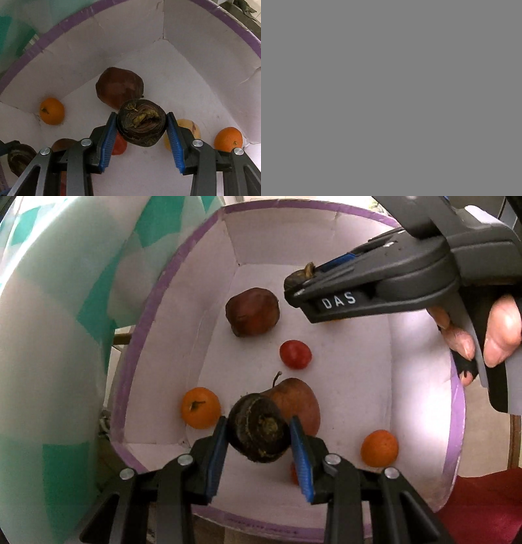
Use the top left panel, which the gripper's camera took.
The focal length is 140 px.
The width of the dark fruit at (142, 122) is 1.6 in.
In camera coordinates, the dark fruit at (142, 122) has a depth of 4.0 in.
